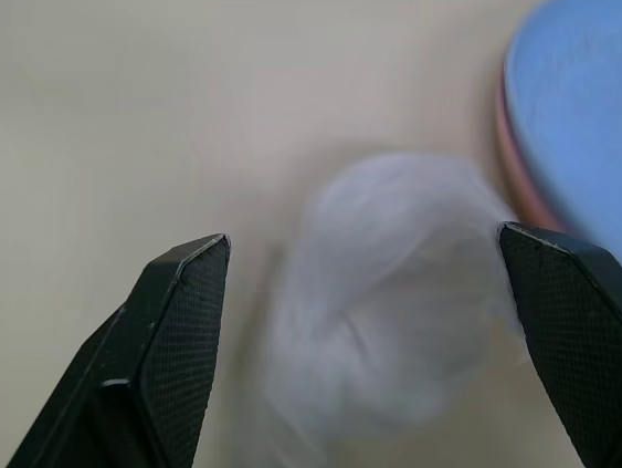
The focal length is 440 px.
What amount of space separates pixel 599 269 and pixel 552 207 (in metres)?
0.07

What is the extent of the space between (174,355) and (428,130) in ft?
0.42

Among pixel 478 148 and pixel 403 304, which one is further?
pixel 478 148

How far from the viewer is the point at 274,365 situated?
0.10 m

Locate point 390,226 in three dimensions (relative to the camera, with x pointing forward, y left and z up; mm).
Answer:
(107, -20, 2)

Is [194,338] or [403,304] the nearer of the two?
[194,338]

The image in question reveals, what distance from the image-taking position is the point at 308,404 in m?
0.09

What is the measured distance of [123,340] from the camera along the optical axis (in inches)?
2.47

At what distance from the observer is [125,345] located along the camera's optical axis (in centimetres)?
6.2

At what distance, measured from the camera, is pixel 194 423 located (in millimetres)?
76

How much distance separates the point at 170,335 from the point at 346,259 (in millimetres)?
50

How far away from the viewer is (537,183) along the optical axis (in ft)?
0.44

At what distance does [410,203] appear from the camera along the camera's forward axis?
107mm

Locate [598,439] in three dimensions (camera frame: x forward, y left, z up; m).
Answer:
(0.066, -0.044, -0.031)

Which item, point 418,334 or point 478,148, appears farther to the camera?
point 478,148

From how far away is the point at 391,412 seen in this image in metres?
0.09

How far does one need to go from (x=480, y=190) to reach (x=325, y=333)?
52 mm
